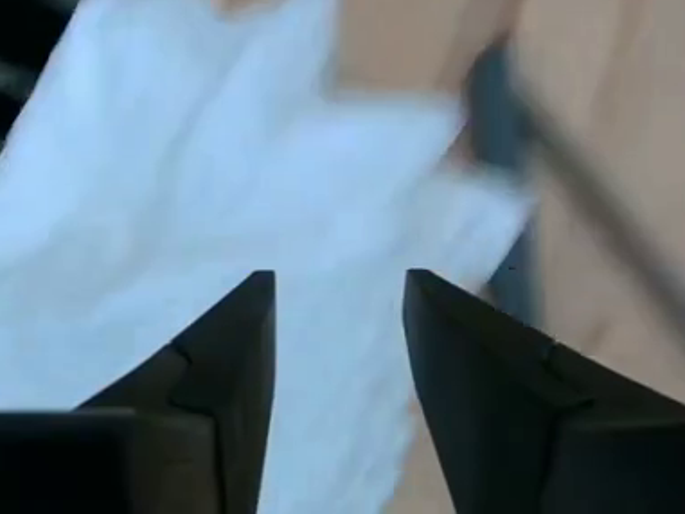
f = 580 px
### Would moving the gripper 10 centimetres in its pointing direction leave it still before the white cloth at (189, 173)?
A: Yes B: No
B

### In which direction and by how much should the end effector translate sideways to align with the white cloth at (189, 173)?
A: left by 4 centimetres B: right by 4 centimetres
A

